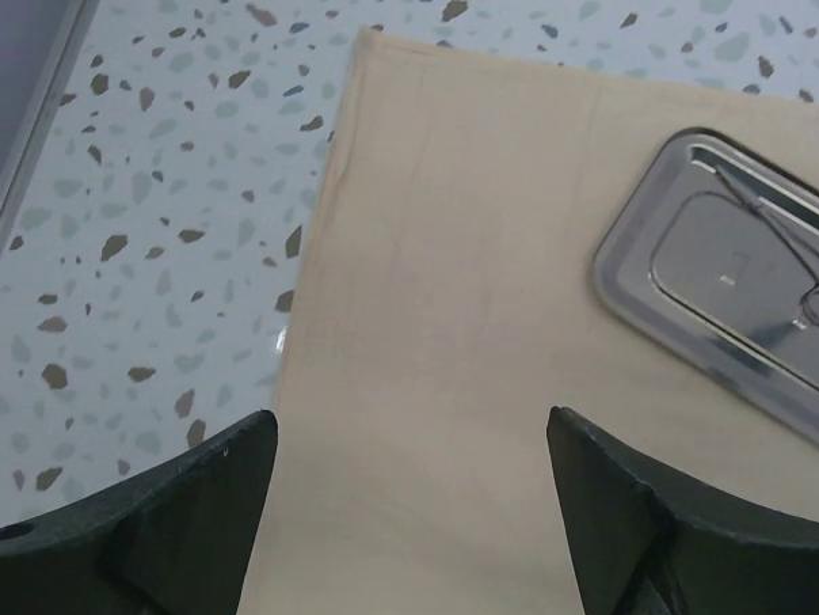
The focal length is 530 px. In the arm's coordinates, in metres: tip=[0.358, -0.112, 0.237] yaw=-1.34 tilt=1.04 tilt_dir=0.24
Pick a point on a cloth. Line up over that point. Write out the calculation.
Cloth: at (450, 319)
Where the gripper would land: (431, 430)
Offset right in the image ≈ 0.013 m
Offset up in the image ≈ 0.077 m
Image right, in the arm's axes = (cos(yaw), sin(yaw)) = (cos(-1.34), sin(-1.34)) = (0.229, -0.973)
Image up, in the arm's axes = (-sin(yaw), cos(yaw)) = (0.973, 0.229)
Move = offset right × image right + offset up × image up = 0.013 × (0.229, -0.973) + 0.077 × (0.973, 0.229) = (0.078, 0.005) m
New position = tip + move = (0.358, -0.112) + (0.078, 0.005) = (0.436, -0.107) m
Distance to move = √(0.078² + 0.005²) = 0.078 m
Already lined up (within 0.02 m)? 0.078 ≥ 0.02, so no
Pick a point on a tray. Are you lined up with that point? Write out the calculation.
Tray: at (734, 264)
Where the gripper would land: (431, 430)
Offset right in the image ≈ 0.220 m
Offset up in the image ≈ 0.120 m
Image right, in the arm's axes = (cos(yaw), sin(yaw)) = (cos(-1.34), sin(-1.34)) = (0.229, -0.973)
Image up, in the arm's axes = (-sin(yaw), cos(yaw)) = (0.973, 0.229)
Move = offset right × image right + offset up × image up = 0.220 × (0.229, -0.973) + 0.120 × (0.973, 0.229) = (0.167, -0.187) m
New position = tip + move = (0.358, -0.112) + (0.167, -0.187) = (0.525, -0.299) m
Distance to move = √(0.167² + (-0.187)²) = 0.251 m
Lined up (within 0.02 m)? 0.251 ≥ 0.02, so no
